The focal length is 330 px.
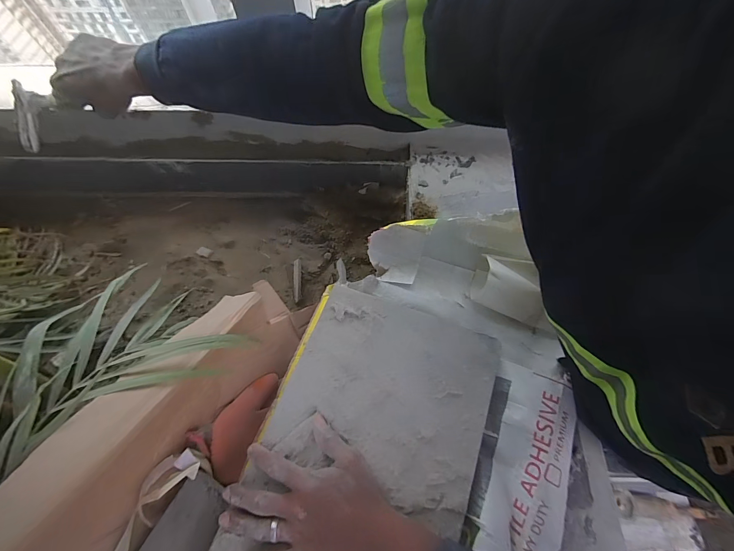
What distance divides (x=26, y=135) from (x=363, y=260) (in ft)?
1.870

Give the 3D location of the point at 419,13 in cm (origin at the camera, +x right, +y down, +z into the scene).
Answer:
(3.5, -17.5, 22.3)

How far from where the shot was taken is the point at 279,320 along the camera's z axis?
0.559 meters

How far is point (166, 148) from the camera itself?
623 millimetres

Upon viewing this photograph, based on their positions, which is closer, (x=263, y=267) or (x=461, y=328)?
(x=461, y=328)

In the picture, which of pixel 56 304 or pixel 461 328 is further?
pixel 56 304

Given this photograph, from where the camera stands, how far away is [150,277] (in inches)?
25.06

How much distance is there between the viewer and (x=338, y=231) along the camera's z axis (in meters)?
0.646

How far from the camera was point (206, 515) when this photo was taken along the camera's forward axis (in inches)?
15.79

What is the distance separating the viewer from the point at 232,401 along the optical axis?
0.490m

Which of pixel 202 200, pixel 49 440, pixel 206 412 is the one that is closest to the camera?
pixel 49 440

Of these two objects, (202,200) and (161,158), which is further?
(202,200)

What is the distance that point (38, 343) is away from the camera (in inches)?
14.47

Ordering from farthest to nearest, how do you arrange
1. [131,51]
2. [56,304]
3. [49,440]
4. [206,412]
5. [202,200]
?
[202,200], [56,304], [206,412], [131,51], [49,440]

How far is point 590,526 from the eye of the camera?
375mm

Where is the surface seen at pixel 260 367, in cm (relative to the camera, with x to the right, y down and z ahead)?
(-16.8, 14.6, 52.6)

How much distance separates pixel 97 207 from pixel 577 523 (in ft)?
3.185

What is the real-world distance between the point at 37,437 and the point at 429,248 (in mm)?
484

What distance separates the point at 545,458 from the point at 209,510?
401 mm

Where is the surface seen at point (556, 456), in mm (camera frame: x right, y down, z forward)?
(211, 202, 372)

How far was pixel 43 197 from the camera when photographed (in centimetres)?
70.3

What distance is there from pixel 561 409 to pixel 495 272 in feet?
0.594

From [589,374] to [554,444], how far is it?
10.0 centimetres
